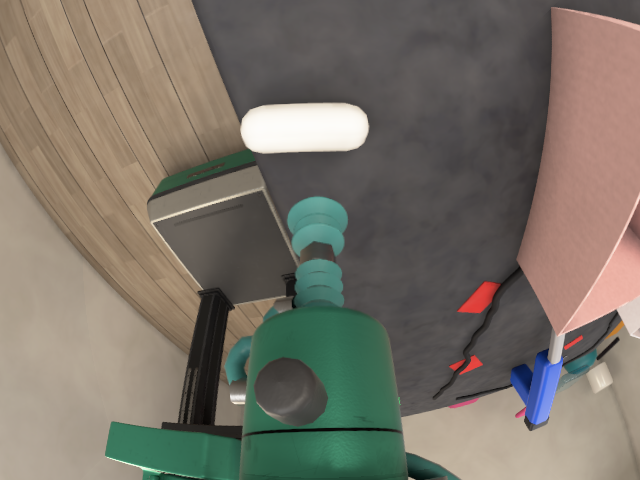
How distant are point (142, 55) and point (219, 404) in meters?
2.507

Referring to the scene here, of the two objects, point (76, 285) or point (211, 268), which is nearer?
point (211, 268)

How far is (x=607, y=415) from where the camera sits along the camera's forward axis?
1.448 m

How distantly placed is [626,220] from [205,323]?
3.583ft

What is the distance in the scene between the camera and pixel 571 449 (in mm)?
1424

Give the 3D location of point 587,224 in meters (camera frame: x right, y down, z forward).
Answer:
(0.227, -0.013, 0.186)

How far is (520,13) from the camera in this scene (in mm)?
148

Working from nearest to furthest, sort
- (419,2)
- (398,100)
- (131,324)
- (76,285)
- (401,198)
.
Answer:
(419,2), (398,100), (401,198), (76,285), (131,324)

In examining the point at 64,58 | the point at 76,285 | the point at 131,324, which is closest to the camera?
the point at 64,58

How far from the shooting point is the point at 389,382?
64mm

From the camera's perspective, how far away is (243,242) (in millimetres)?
931

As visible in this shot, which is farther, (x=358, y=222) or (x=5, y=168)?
(x=5, y=168)

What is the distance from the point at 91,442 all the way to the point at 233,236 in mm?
1318

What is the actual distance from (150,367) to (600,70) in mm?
2151

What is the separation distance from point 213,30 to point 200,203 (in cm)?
71.9

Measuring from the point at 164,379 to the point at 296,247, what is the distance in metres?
2.089

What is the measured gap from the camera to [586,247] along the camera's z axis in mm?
191

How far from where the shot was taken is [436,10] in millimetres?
156

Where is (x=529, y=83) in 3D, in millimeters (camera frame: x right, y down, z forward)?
(175, -131, 187)

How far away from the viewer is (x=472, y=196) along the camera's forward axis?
0.268 meters

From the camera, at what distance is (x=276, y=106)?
0.187 metres

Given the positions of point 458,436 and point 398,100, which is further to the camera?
point 458,436

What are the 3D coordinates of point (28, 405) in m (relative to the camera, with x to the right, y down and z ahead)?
(-1.221, 0.693, 0.702)
